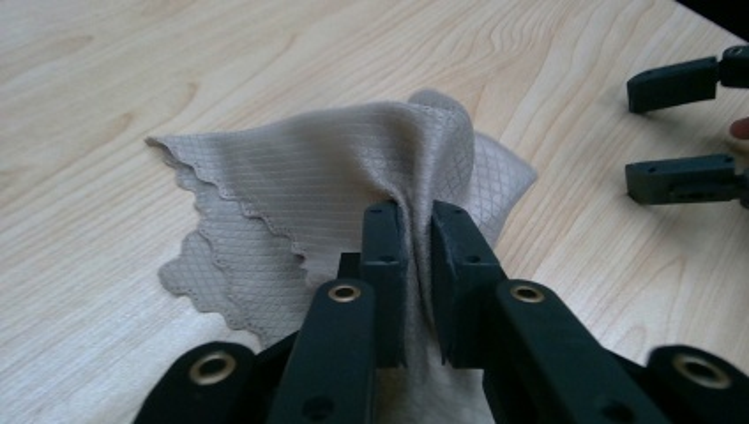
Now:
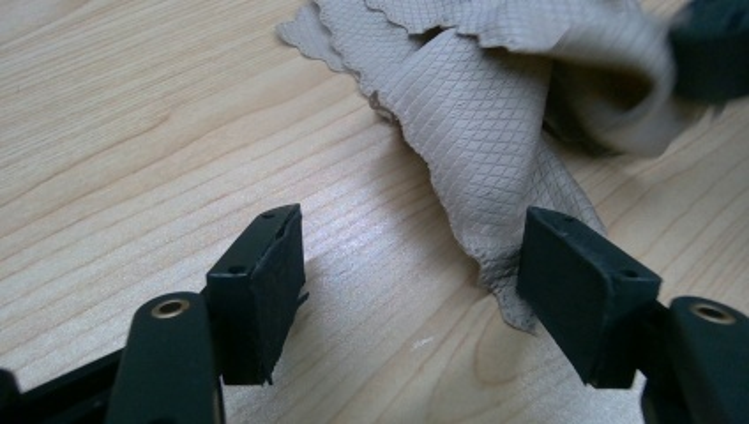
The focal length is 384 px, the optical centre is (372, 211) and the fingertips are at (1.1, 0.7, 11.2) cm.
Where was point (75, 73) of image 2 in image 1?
out of view
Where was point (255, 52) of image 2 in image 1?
[139, 303]
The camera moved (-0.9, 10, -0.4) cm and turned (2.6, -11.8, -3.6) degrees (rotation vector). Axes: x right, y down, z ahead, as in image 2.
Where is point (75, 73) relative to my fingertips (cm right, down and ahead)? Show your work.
Same point in image 1: out of view, so can't triangulate
Depth by eye: about 14.8 cm
Right of the camera: about -11.6 cm
Down from the camera: about -5.4 cm
From the fingertips = (right, down, depth) - fingertips = (-11.6, -5.4, 14.8) - (1.1, 0.7, 11.2) = (-12.7, -6.1, 3.6) cm
Between the fingers? no
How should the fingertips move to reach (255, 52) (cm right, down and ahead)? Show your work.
Same point in image 1: (139, 303)
Lens distortion: small
Corrected for the turn = (139, 303) rotated by (-2.6, 11.8, 3.6) degrees = (229, 301)
Shift in y = 301 - 52 = 249 px
Pixels from centre = 301 - 211 = 90 px
Depth = (focal length * move down - pixels from centre * move ahead) / shift = (384 * 10 - 90 * (-0.4)) / 249 = (3840 - (-36)) / 249 = 3876 / 249 = 15.6 cm
Right of the camera = (x - centre x) * depth / focal length = (255 - 372) * 15.6 / 384 = -4.8 cm
Down from the camera = (y - centre y) * depth / focal length = (52 - 211) * 15.6 / 384 = -6.5 cm
From the fingertips = (right, down, depth) - fingertips = (-4.8, -6.5, 15.6) - (1.1, 0.7, 11.2) = (-5.9, -7.2, 4.4) cm
Between the fingers? no
